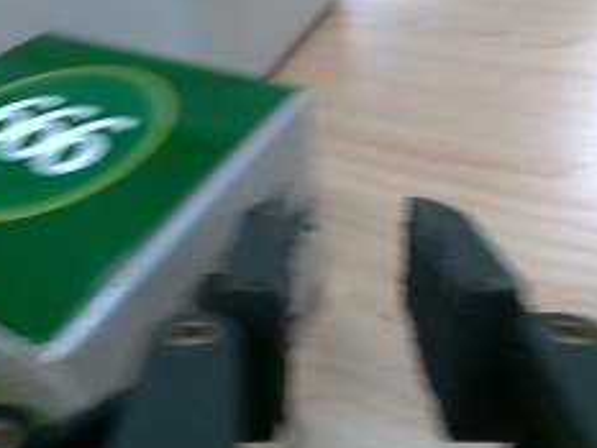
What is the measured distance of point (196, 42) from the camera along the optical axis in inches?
8.44

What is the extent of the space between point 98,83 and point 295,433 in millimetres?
100

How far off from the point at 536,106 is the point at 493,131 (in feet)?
0.092

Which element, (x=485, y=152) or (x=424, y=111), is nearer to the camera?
(x=485, y=152)

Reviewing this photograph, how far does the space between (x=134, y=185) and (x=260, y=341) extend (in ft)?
0.153

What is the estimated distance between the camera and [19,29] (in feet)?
0.792

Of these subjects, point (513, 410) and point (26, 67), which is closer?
point (513, 410)

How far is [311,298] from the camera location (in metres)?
0.166

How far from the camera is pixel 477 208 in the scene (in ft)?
0.647

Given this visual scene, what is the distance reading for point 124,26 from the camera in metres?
0.217

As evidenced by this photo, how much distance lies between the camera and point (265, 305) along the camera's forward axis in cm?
7.2

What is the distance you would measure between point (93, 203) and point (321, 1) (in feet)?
0.820

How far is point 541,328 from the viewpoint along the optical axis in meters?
0.069

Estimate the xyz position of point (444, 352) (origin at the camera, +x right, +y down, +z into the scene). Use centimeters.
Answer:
(2.1, 1.8, 7.9)

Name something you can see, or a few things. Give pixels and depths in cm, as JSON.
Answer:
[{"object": "box", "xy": [42, 203], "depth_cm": 10.4}]

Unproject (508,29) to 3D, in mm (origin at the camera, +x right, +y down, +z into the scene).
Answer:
(111, -103, 291)

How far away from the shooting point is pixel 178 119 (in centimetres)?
12.0

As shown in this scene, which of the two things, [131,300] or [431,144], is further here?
[431,144]
